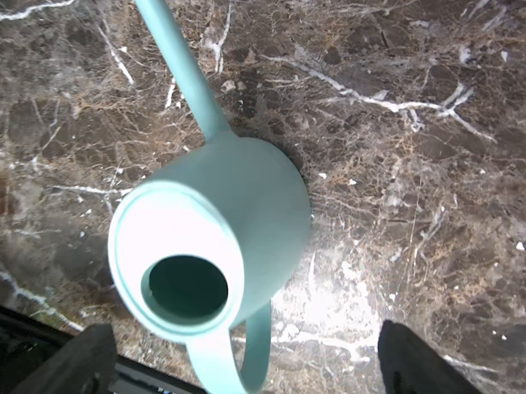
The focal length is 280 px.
On which side, left or right, of the fingers is the teal watering can?
=> Left.
How much more forward travel do the fingers need to be level with the teal watering can?
=> 5.5 cm.
